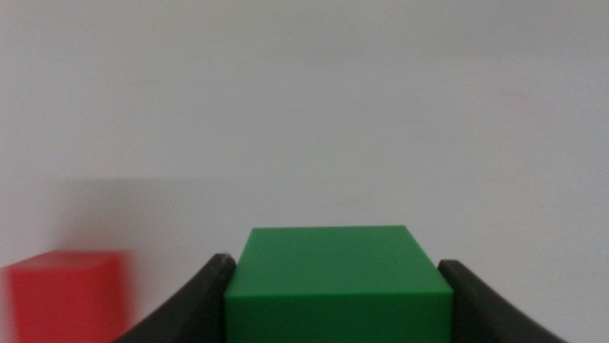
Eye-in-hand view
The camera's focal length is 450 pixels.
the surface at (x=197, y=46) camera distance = 28.9 cm
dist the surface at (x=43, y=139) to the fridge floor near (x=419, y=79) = not found
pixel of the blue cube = no blue cube visible
